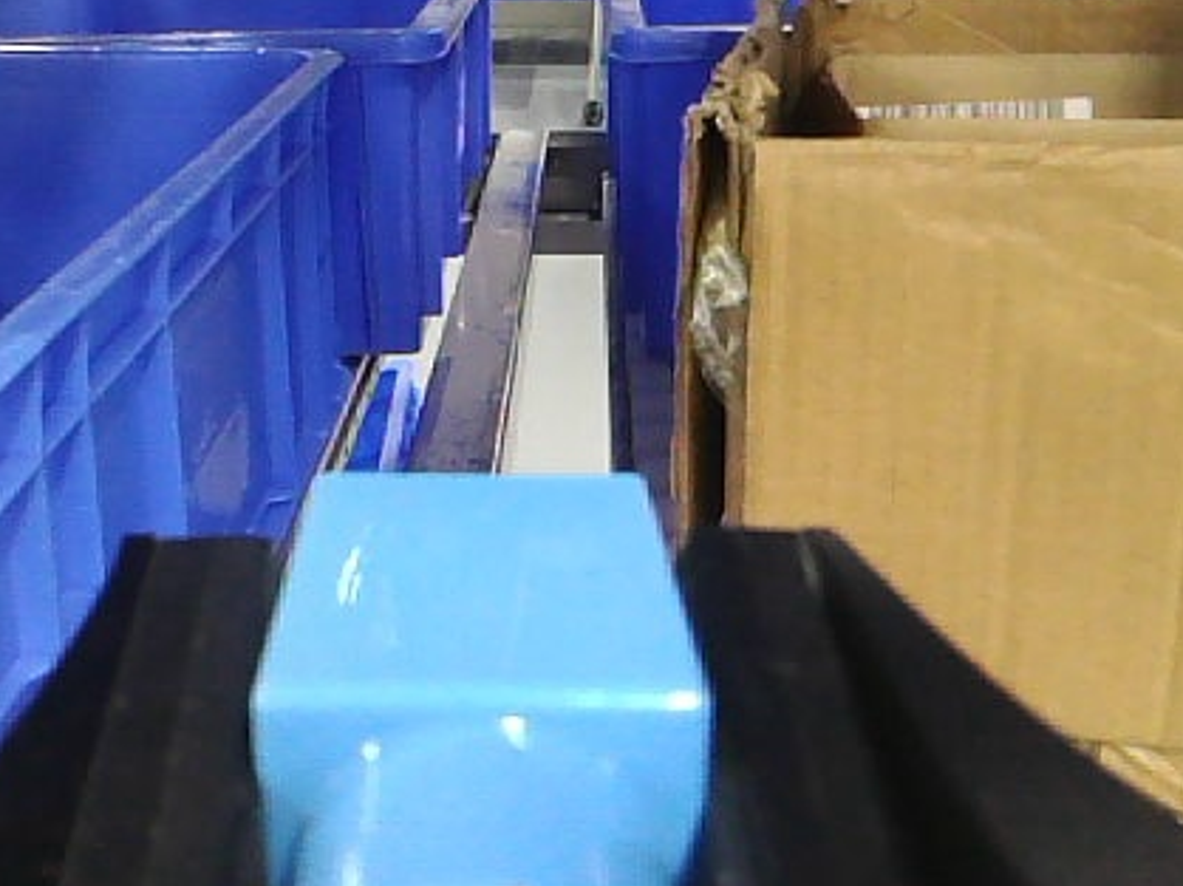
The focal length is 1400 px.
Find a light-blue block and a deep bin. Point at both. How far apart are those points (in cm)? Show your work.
Light-blue block: at (482, 709), depth ≈ 9.1 cm
Deep bin: at (411, 174), depth ≈ 69.5 cm
Offset across the image ≈ 7.7 cm
Depth offset = 69.5 - 9.1 = 60.4 cm
Total distance = √(offset across the image² + depth offset²) = √(7.7² + 60.4²) = 60.9 cm
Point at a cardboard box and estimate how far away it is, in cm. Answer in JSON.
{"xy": [1054, 358], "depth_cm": 33.2}
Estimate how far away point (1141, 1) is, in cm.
55.9
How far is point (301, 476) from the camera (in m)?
0.598
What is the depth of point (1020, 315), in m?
0.331
